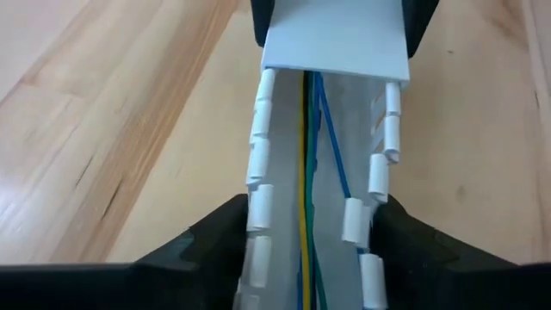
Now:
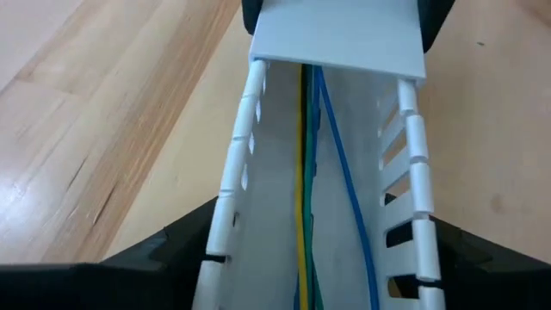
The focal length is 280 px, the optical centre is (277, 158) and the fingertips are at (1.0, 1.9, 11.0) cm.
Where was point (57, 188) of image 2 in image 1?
[67, 183]
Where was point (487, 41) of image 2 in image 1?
[456, 50]
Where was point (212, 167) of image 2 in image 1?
[212, 162]
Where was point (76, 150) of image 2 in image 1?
[83, 148]
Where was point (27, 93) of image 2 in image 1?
[32, 96]
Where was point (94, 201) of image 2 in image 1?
[102, 195]
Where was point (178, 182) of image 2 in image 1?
[180, 178]
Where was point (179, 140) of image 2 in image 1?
[180, 138]
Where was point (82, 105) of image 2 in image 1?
[86, 106]
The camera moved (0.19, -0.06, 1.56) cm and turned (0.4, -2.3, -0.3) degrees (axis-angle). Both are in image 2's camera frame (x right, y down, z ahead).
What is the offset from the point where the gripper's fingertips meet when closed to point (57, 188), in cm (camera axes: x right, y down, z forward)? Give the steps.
Match in image 1: (67, 183)
Lens distortion: small
With the camera's turn undone = (67, 183) rotated by (-0.4, 2.3, 0.3) degrees = (84, 183)
Parallax in x = 84 - 57 = 27 px
Pixels from centre = 84 - 277 = -193 px
Depth = (focal length * move right - pixels from centre * move ahead) / parallax = (280 * 0.19 - (-193) * 1.56) / 27 = (53.2 - (-301.08)) / 27 = 354.28 / 27 = 13.1 cm
Right of the camera ≈ -10.5 cm
Down from the camera ≈ 1.4 cm
From the fingertips = (right, down, depth) - fingertips = (-10.5, 1.4, 13.1) - (1.0, 1.9, 11.0) = (-11.5, -0.5, 2.1) cm
Between the fingers? no
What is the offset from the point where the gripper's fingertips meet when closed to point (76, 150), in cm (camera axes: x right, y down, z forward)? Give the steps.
Match in image 1: (83, 148)
Lens distortion: small
With the camera's turn undone = (83, 148) rotated by (-0.4, 2.3, 0.3) degrees = (99, 149)
Parallax in x = 99 - 76 = 23 px
Pixels from centre = 99 - 277 = -178 px
Depth = (focal length * move right - pixels from centre * move ahead) / parallax = (280 * 0.19 - (-178) * 1.56) / 23 = (53.2 - (-277.68)) / 23 = 330.88 / 23 = 14.4 cm
Right of the camera ≈ -10.5 cm
Down from the camera ≈ -0.4 cm
From the fingertips = (right, down, depth) - fingertips = (-10.5, -0.4, 14.4) - (1.0, 1.9, 11.0) = (-11.5, -2.3, 3.4) cm
Between the fingers? no
